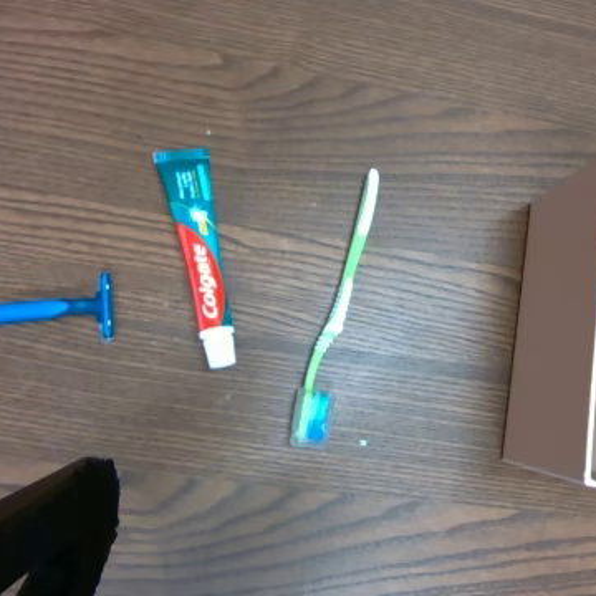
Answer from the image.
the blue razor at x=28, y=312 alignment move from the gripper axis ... left: 20 centimeters, down: 7 centimeters
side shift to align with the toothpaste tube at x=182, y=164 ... left: 12 centimeters
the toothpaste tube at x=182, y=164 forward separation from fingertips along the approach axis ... 28 centimeters
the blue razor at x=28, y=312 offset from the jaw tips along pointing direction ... 20 centimeters
